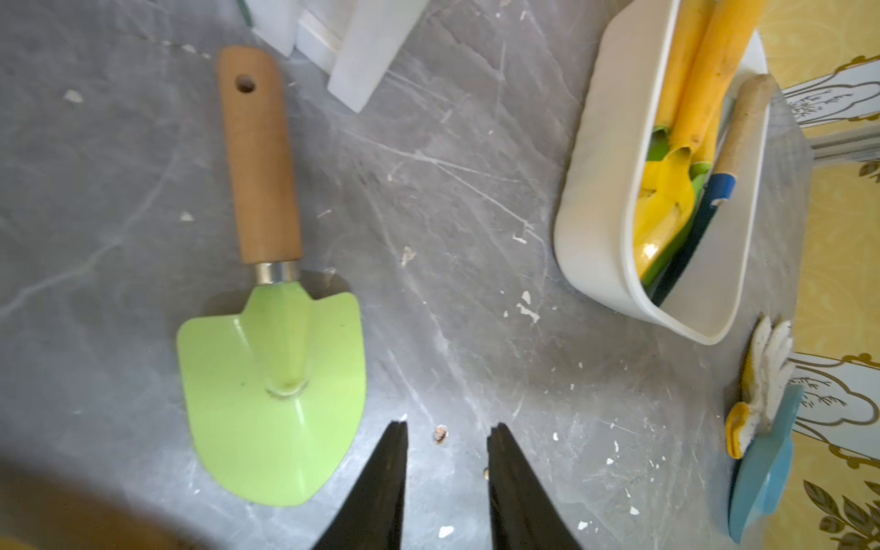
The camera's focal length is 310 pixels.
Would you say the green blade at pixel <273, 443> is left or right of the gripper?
left
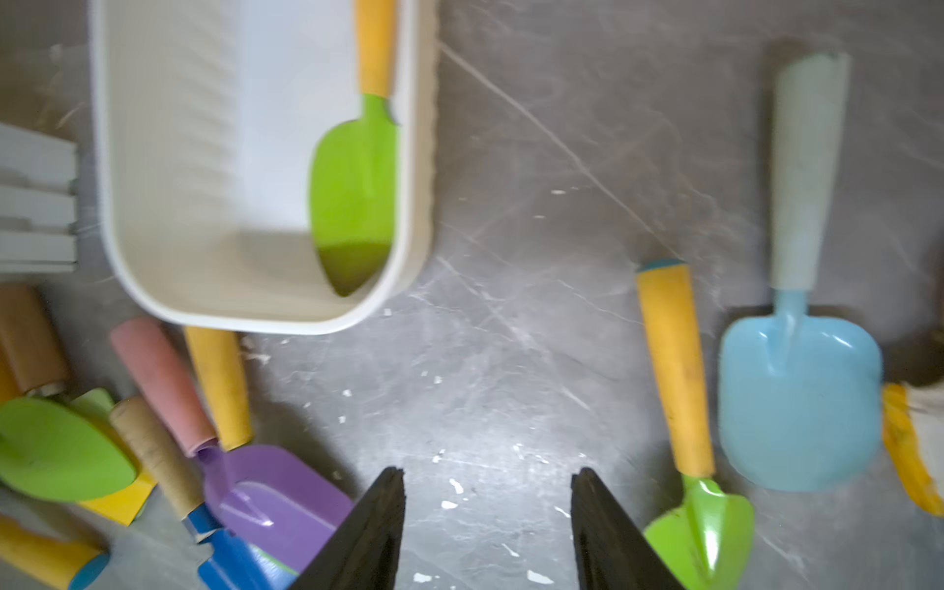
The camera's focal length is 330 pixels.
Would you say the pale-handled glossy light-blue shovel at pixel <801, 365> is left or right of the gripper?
right
